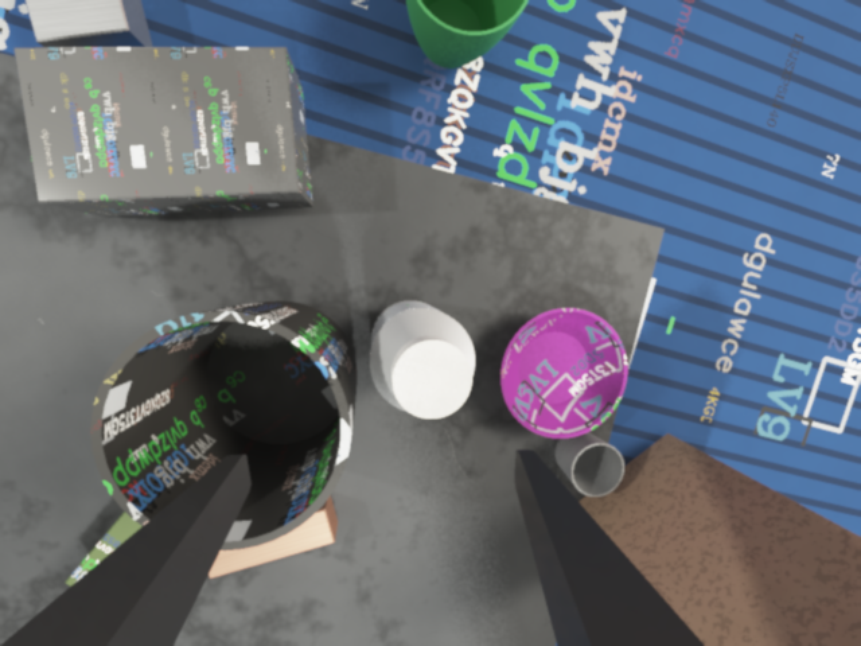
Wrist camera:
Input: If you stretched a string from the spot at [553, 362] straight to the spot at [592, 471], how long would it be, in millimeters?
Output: 79 mm
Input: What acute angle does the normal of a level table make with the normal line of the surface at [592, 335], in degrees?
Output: 48°
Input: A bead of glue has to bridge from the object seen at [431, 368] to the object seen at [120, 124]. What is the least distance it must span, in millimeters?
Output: 73 mm
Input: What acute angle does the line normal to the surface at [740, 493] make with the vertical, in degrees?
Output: 90°
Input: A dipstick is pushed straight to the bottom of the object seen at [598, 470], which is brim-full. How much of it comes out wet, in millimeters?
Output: 27 mm
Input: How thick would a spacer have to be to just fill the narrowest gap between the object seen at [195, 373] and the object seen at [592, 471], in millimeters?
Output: 136 mm
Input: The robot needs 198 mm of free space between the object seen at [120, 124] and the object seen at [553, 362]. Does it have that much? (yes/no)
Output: no
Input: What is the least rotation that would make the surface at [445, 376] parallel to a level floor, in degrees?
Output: 0°
